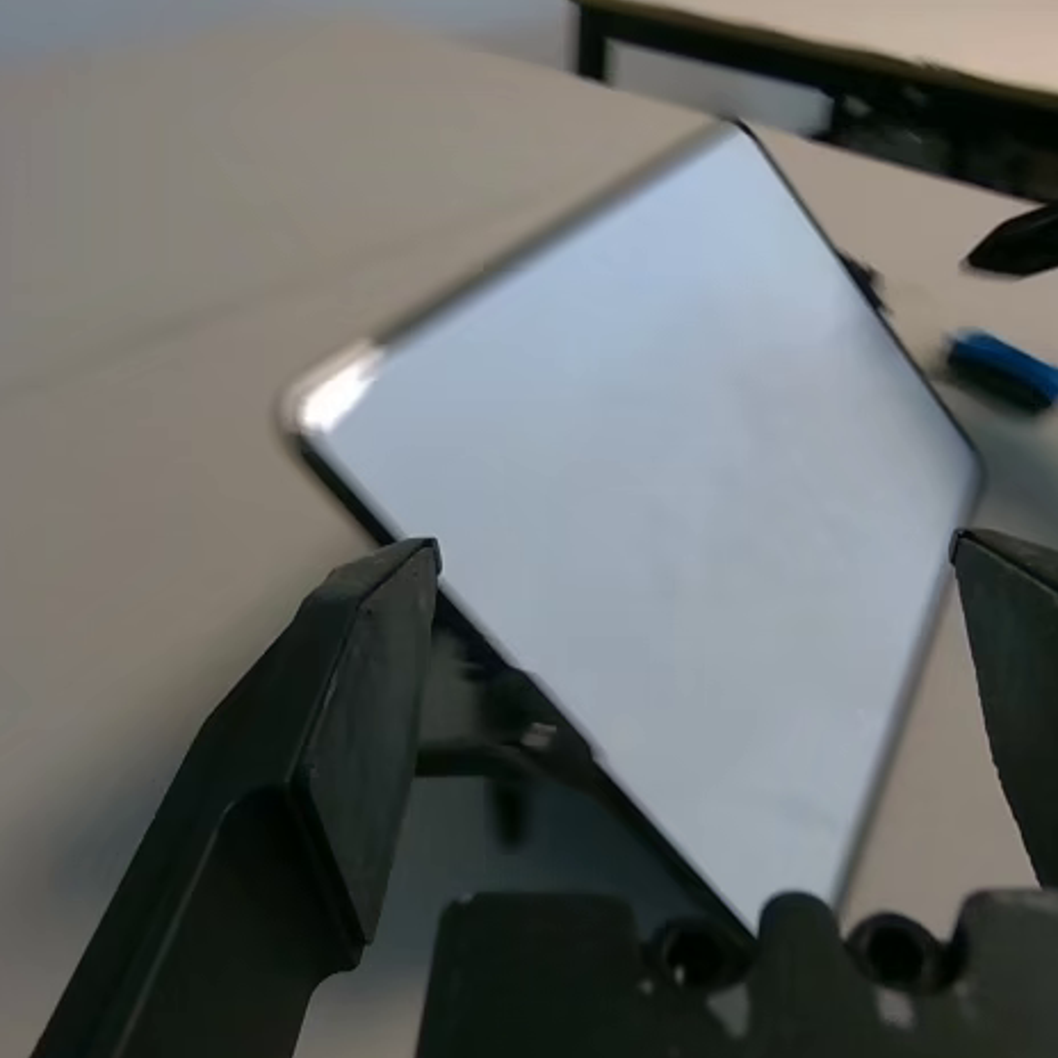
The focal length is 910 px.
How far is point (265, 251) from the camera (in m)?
0.354
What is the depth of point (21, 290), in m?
0.317
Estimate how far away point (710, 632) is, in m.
0.158
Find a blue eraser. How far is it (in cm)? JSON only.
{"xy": [986, 361], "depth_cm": 29.8}
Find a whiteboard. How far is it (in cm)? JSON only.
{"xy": [692, 482], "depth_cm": 17.0}
